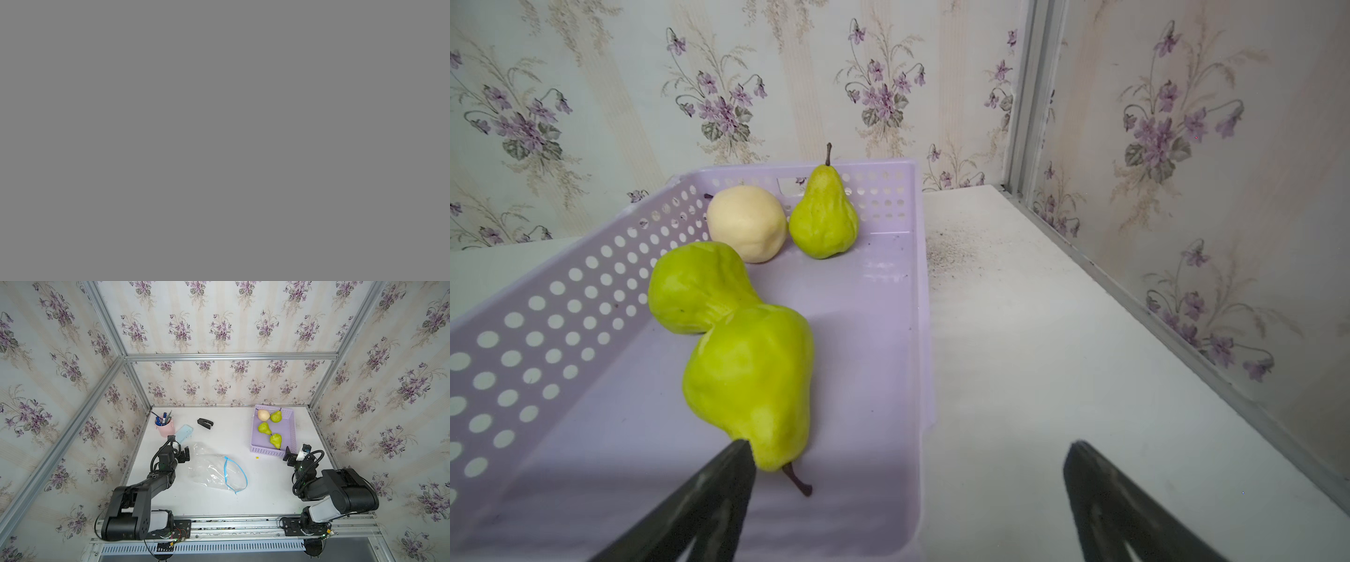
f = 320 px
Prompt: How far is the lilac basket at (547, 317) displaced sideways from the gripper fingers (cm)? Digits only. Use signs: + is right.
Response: -23.4

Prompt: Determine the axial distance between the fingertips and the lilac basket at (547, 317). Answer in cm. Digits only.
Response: 10.9

